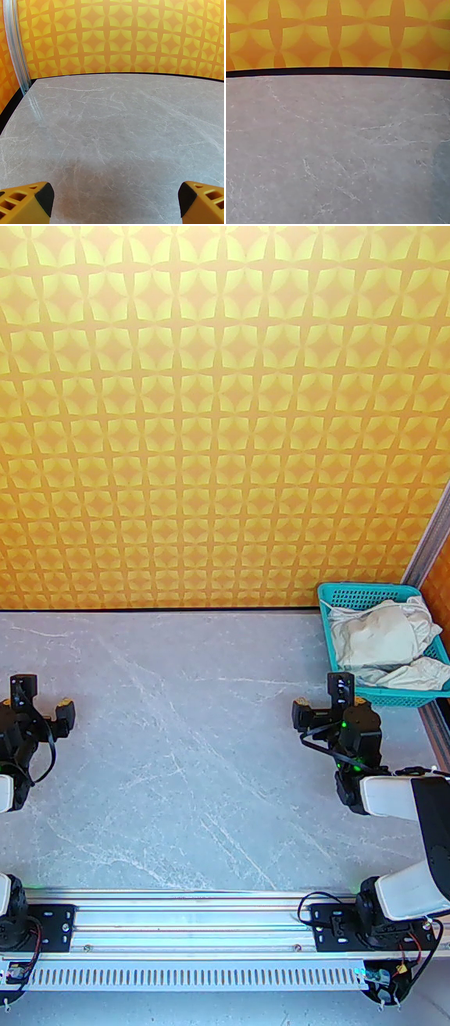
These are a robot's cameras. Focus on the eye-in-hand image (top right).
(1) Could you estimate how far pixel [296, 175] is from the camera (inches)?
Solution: About 11.1 inches
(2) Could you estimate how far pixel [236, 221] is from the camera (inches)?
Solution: About 9.7 inches
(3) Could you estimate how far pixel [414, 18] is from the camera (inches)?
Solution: About 15.9 inches
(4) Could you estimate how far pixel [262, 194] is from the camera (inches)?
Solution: About 10.6 inches
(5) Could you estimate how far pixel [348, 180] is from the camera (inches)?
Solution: About 10.8 inches
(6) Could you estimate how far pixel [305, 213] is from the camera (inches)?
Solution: About 9.8 inches
